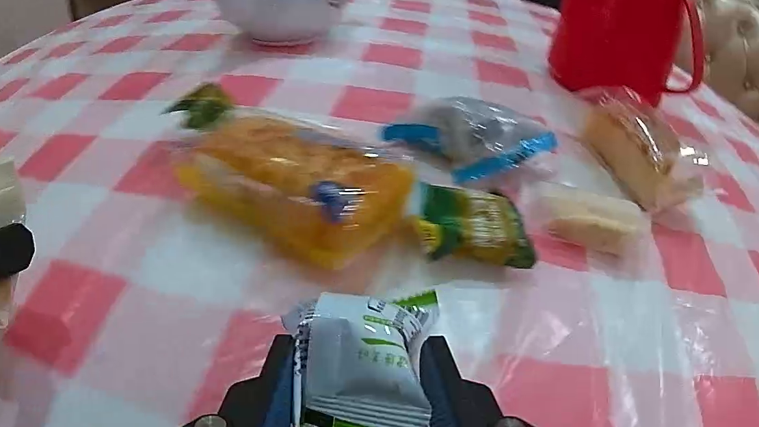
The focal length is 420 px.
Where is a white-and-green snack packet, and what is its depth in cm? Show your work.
Location: (365, 376)
Endpoints: (300, 372), (418, 372)
Span in the image = 418 - 300 = 118 px
Real span ≈ 3.0 cm
Distance = focal length · real span / span in the image = 420 · 3.0 / 118 = 10.7 cm
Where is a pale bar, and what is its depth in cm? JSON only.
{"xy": [591, 218], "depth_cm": 19.8}
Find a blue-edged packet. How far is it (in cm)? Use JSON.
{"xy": [474, 139], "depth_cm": 22.5}
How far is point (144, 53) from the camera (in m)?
0.386
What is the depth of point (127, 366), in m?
0.142
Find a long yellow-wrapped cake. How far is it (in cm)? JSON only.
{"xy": [297, 191], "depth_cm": 16.4}
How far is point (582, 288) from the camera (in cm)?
18.3
